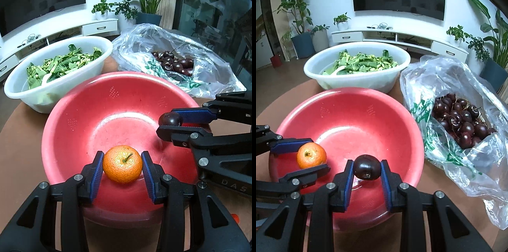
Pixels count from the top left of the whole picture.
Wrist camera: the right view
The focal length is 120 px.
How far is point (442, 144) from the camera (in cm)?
12.9
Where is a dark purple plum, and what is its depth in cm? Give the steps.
Pixel: (366, 167)
Edges: (366, 180), (367, 154)
Apparent size = √((367 − 366)² + (180 − 154)²) = 26 px
Actual size ≈ 2.5 cm
Depth = focal length × actual size ÷ apparent size = 120 × 2.5 ÷ 26 = 11.5 cm
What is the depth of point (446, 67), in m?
0.148
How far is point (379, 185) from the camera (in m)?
0.144
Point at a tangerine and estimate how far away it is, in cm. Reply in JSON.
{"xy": [311, 155], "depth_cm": 12.5}
